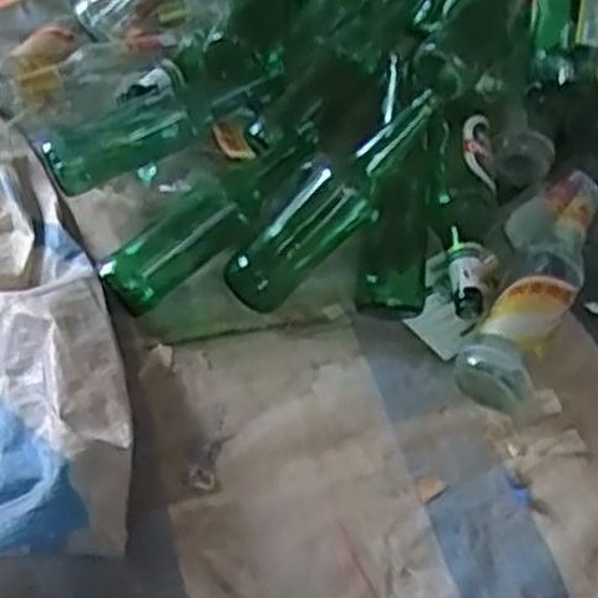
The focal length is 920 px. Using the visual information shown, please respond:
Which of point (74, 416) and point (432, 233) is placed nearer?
point (74, 416)

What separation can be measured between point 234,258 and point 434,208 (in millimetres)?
213

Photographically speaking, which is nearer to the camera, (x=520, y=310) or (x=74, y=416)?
(x=74, y=416)

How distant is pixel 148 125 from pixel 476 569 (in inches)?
22.90

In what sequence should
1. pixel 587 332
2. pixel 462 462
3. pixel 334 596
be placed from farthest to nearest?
1. pixel 587 332
2. pixel 462 462
3. pixel 334 596

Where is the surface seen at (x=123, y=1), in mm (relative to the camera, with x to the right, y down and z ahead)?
(-233, -395, 1213)

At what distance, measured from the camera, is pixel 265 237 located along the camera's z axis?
93.3 centimetres

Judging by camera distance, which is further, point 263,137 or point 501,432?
point 263,137

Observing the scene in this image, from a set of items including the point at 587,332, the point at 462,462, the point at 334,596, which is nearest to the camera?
the point at 334,596

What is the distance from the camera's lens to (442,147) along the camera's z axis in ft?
3.340

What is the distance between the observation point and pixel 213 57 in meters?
1.035

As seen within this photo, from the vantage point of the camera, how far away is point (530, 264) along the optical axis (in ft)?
3.171

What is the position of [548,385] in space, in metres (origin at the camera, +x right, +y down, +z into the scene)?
(0.245, 0.085, 0.914)

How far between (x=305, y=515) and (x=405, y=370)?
0.646 ft

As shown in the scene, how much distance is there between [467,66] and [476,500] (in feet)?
1.514

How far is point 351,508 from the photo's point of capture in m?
0.807

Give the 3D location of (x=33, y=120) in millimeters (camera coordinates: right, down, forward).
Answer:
(-333, -224, 1136)

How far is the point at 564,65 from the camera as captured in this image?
3.300ft

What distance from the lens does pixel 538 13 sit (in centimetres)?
102.6

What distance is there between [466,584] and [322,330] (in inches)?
11.77

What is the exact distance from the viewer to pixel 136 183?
1.048 metres

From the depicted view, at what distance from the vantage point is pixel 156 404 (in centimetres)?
87.5

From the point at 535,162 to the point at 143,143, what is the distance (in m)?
0.442
